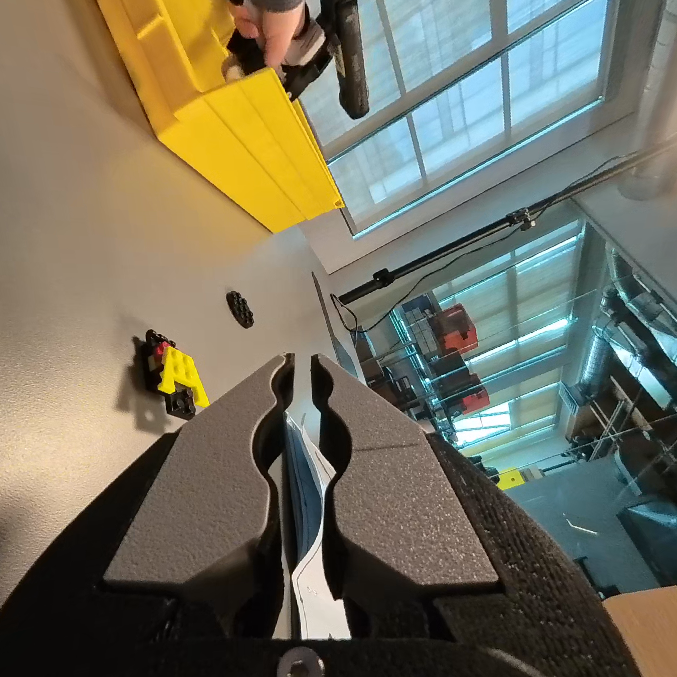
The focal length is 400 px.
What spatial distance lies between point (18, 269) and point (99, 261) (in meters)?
0.05

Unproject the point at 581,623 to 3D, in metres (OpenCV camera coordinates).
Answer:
(0.035, 0.042, 0.057)

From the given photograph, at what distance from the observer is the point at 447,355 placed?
4.57 metres

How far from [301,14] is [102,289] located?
15.97 inches

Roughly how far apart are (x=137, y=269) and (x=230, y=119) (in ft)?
0.59

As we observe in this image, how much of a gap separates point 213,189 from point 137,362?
0.930 feet

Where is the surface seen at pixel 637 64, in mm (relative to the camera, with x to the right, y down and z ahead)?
(2038, -1844, 3281)

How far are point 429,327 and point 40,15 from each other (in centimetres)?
377.4

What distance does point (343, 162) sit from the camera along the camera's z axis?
3.25 meters

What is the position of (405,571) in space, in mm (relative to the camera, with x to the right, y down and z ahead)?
(11, 38, 62)

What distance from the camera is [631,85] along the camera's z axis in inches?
133.18

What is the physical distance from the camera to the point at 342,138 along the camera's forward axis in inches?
123.37

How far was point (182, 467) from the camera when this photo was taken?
81 millimetres

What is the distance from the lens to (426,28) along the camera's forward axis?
111.24 inches

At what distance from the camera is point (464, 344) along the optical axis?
438.6 centimetres

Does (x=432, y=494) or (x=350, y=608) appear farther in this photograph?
(x=350, y=608)

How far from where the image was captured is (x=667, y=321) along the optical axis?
11.426 feet

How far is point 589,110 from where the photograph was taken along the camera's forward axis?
344.9 cm

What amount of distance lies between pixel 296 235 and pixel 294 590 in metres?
0.65
